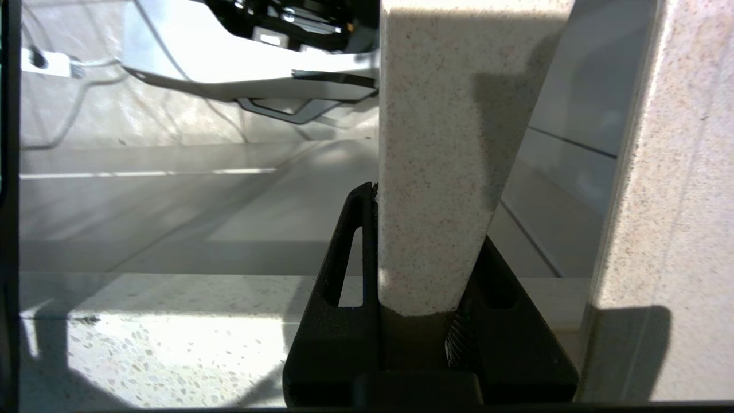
In this picture, how far from the camera is the spot at pixel (143, 130)?
A. 40 in
B. 67 in
Answer: A
The spot at pixel (69, 35) to the spot at pixel (77, 380), how far?
A. 45 in
B. 31 in
C. 22 in
Answer: A
Say whether the spot at pixel (144, 393) is located less than 10 in from the camera that shot this.
A. Yes
B. No
Answer: A
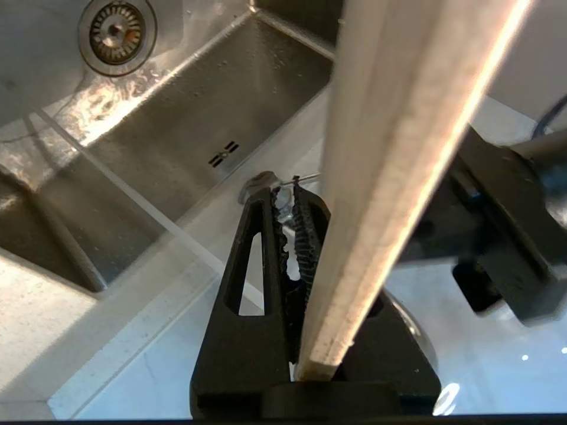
In this picture, how far from the camera is the sink at (203, 118)?
A. 52 in
B. 34 in
C. 22 in
D. 14 in
Answer: C
The spot at pixel (152, 92) to the sink at (203, 118), how far?
A. 4 in
B. 6 in
C. 2 in
Answer: A
Say whether the spot at pixel (299, 87) is located less than 30 in from the camera that shot this.
A. Yes
B. No
Answer: A
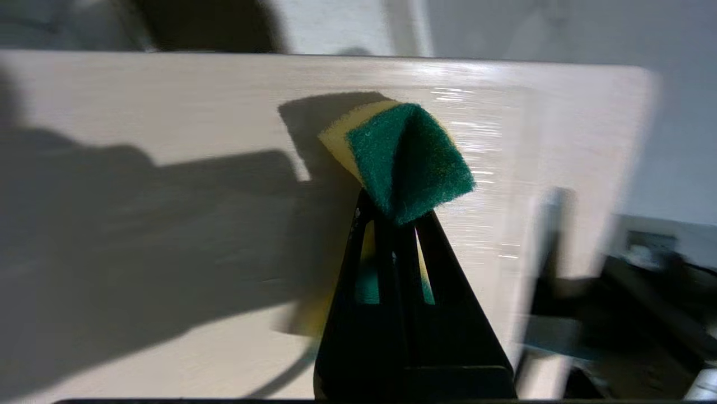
In this picture, how far from the camera is the spot at pixel (618, 22)?
A. 14 in
B. 28 in
Answer: A
The spot at pixel (618, 22) to the spot at pixel (651, 380), how far?
A. 13 in
B. 31 in
C. 20 in
D. 8 in
Answer: A
Say whether the spot at pixel (620, 377) is located less than 15 in from the camera that shot this.
A. Yes
B. No
Answer: A
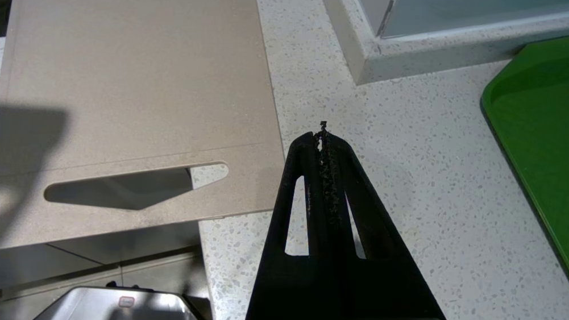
In this picture, how far from the camera is the cutting board at (136, 66)?
A. 13 in
B. 27 in
Answer: A
The speckled pale countertop at (431, 191) to the spot at pixel (532, 188), how far? Round it.
Answer: 3 in
Say whether the speckled pale countertop at (431, 191) is located less than 21 in from the camera that shot this.
A. No
B. Yes
Answer: B
